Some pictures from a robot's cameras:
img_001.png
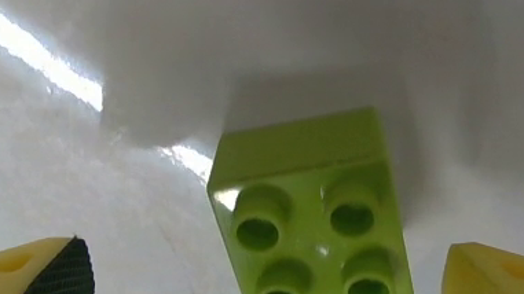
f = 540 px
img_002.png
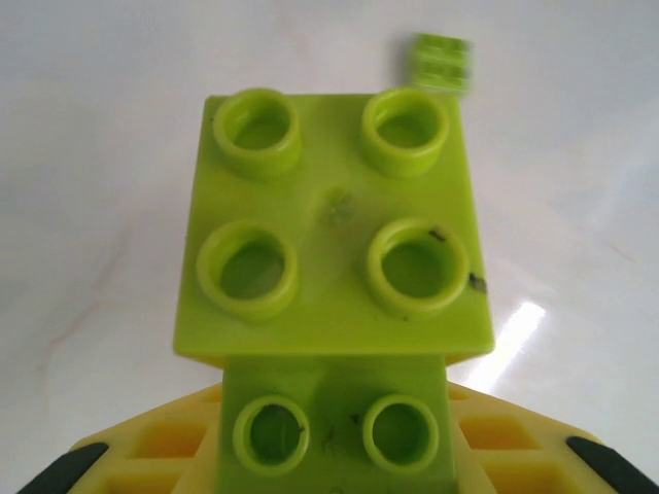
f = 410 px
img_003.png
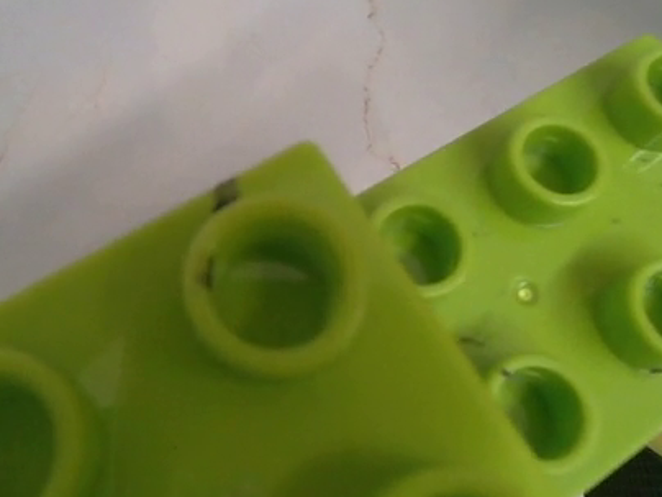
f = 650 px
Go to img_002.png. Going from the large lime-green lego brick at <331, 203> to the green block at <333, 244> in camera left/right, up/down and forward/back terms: 0.0 cm to the right, 0.6 cm down and 0.2 cm back.
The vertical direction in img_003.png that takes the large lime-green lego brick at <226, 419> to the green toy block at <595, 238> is up.
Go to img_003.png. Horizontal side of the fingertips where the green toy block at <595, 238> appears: right
